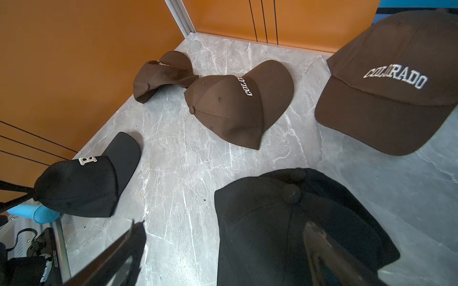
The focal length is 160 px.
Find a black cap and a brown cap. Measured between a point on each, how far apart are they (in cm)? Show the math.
Black cap: at (80, 187), depth: about 36.1 cm
Brown cap: at (237, 105), depth: about 29.9 cm
Gap in the image plane: about 38.4 cm
Depth gap = 36.1 - 29.9 = 6.2 cm
Distance = sqrt(gap in the image plane^2 + depth gap^2) = sqrt(38.4^2 + 6.2^2) = 38.9 cm
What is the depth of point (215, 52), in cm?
53.2
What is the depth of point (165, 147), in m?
0.416
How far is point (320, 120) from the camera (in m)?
0.285
